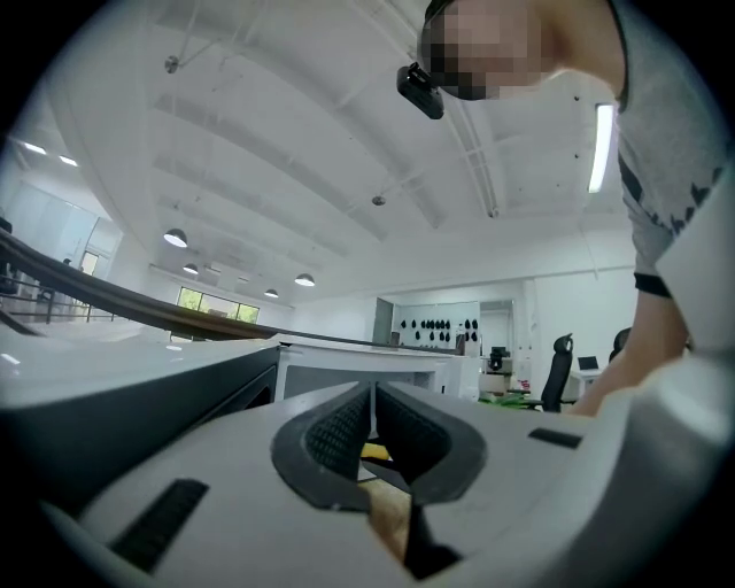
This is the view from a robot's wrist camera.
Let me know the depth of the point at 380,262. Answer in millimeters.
4297 mm

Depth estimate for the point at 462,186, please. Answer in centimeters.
247 cm

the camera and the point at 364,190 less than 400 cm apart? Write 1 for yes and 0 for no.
1

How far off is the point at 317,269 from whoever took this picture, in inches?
235 in

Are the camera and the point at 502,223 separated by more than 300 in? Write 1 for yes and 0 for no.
0

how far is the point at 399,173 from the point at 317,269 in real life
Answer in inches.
171 in

